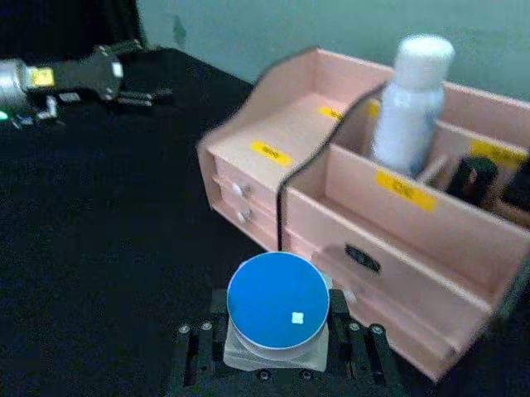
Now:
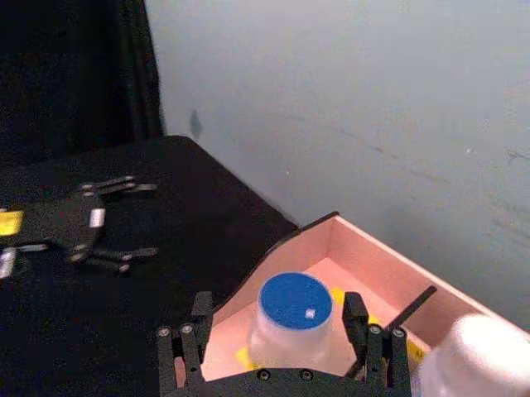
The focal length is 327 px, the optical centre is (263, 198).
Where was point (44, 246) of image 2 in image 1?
[75, 96]
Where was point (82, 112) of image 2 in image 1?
[63, 32]
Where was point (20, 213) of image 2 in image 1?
[50, 70]
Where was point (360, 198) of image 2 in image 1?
[339, 49]
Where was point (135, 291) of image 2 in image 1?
[154, 155]
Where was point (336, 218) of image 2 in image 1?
[318, 51]
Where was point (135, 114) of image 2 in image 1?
[116, 33]
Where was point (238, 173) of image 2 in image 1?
[227, 68]
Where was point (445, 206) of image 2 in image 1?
[408, 29]
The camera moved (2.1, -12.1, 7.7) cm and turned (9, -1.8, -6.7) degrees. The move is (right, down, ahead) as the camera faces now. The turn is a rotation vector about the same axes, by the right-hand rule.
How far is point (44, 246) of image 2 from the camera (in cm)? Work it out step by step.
Same point in image 1: (75, 96)
Lens distortion: small
Corrected for the turn = (75, 96) rotated by (-9, 1.8, 6.7) degrees = (105, 132)
Shift in y = 132 − 246 = -114 px
Pixels from centre = 132 − 198 = -66 px
Depth = (focal length × move down − pixels from centre × move ahead) ÷ shift = (327 × (-12.1) − (-66) × 7.7) ÷ (-114) = (-3956.7 − (-508.2)) ÷ (-114) = -3448.5 ÷ (-114) = 30.2 cm
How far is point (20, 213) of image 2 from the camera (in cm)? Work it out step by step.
Same point in image 1: (50, 70)
Lens distortion: small
Corrected for the turn = (50, 70) rotated by (-9, 1.8, 6.7) degrees = (87, 107)
Shift in y = 107 − 213 = -106 px
Pixels from centre = 107 − 198 = -91 px
Depth = (focal length × move down − pixels from centre × move ahead) ÷ shift = (327 × (-12.1) − (-91) × 7.7) ÷ (-106) = (-3956.7 − (-700.7)) ÷ (-106) = -3256 ÷ (-106) = 30.7 cm
